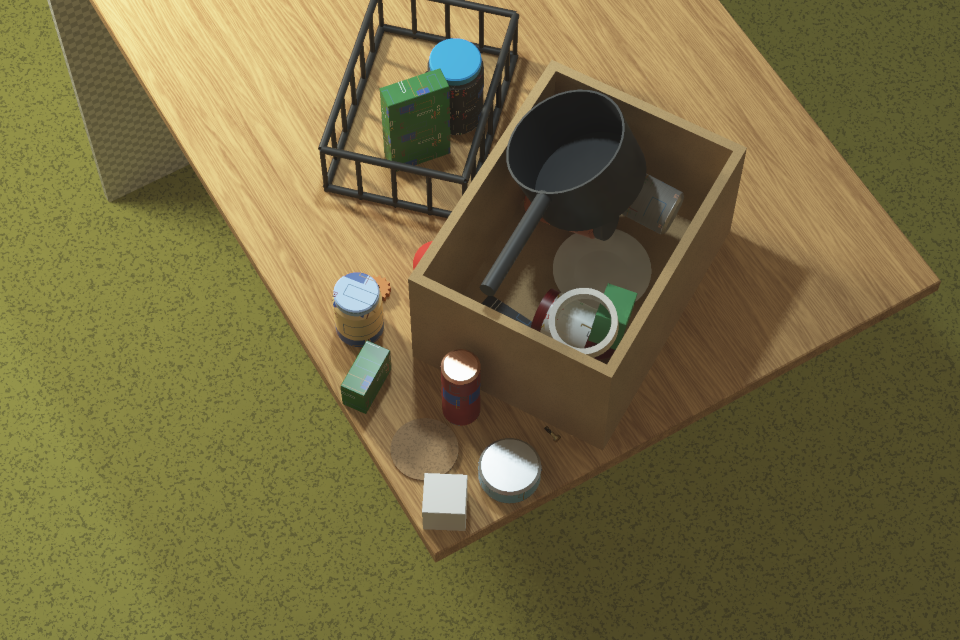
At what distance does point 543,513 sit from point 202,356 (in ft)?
2.365

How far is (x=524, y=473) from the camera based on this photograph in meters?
2.852

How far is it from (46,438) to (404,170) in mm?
1271

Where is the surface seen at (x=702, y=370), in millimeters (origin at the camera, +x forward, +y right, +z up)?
(2966, 311, -70)

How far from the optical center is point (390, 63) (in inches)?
126.54

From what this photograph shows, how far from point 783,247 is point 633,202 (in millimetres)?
261

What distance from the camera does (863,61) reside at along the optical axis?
14.329 ft

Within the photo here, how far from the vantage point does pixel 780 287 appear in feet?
9.938

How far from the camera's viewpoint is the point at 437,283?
2780mm

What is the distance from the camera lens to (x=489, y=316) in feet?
9.042

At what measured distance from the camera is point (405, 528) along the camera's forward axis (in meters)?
3.873

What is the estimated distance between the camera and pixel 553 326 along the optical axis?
2835mm

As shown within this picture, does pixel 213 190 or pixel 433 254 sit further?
pixel 213 190

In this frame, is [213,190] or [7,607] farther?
[7,607]

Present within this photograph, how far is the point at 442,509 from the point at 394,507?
43.28 inches

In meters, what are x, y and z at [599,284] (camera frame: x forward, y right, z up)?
(3.023, 0.170, 0.051)

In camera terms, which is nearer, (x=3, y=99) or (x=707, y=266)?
(x=707, y=266)
